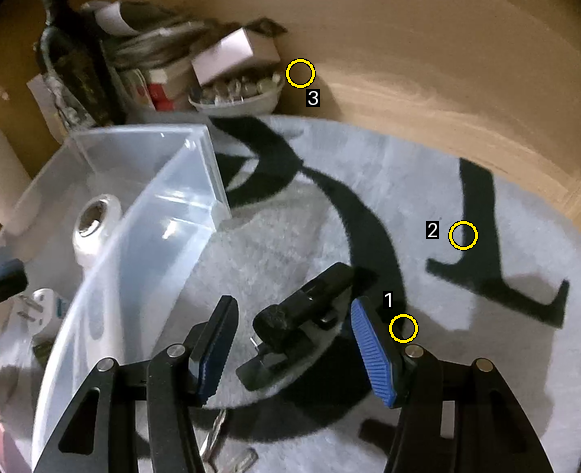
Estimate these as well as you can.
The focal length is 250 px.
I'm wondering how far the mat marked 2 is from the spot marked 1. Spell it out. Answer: ninety-four millimetres
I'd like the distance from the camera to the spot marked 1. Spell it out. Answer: one hundred thirty-one millimetres
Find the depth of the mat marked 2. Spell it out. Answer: one hundred sixty-four millimetres
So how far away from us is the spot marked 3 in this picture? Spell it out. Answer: two hundred fifty-eight millimetres
